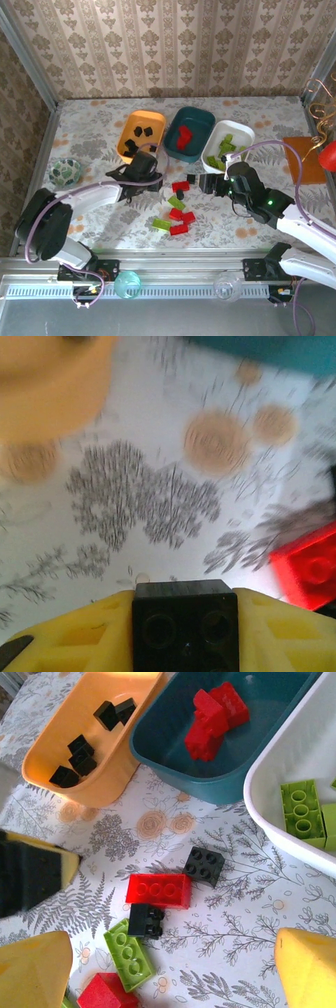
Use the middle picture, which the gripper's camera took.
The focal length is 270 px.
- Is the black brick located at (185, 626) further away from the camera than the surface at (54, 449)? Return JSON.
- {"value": false}
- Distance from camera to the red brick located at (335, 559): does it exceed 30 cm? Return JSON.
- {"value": false}
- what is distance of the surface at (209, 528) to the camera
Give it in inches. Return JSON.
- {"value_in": 6.2}
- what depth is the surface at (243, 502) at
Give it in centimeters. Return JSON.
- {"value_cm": 16.2}
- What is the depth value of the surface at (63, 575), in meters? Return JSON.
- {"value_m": 0.143}
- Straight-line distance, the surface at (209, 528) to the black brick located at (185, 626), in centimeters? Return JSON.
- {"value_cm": 8.5}
